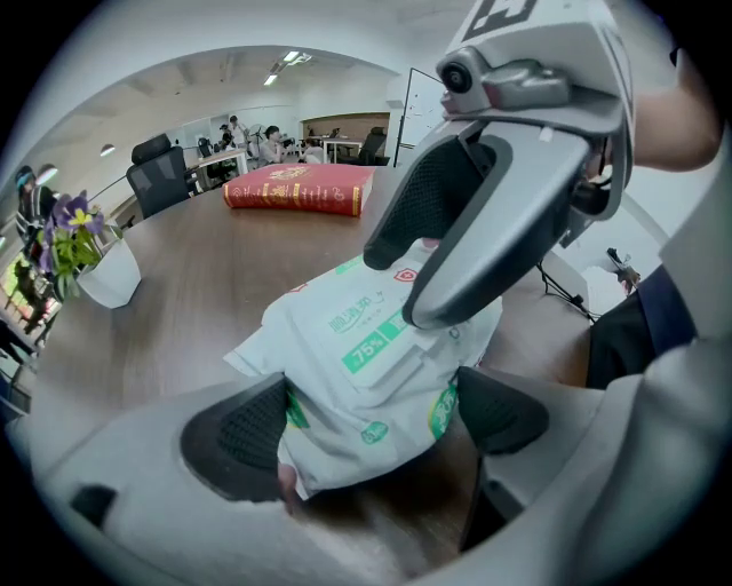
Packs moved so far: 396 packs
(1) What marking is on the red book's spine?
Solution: The red book's spine has gold-coloured lettering and decoration.
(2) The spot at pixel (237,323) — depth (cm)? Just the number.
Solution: 12.6
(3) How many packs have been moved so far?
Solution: So far, 396 packs have been moved.
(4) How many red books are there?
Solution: One red book.
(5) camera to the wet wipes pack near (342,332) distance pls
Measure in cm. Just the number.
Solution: 9.5
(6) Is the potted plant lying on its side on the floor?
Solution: No, the potted plant is standing on the table.
